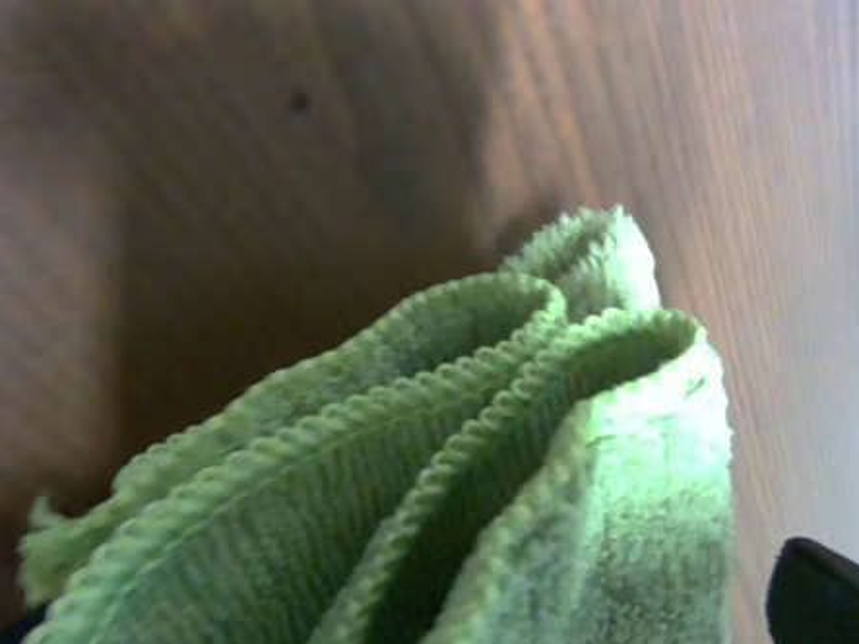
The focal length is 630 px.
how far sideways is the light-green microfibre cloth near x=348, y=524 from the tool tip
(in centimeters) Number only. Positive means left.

1.5

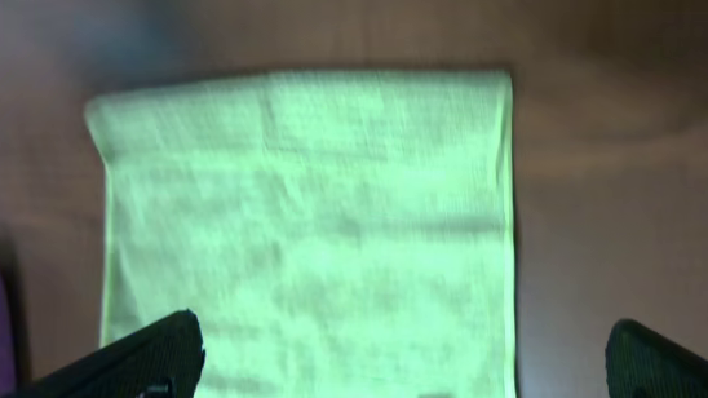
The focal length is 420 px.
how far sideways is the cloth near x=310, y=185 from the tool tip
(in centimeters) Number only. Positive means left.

6.0

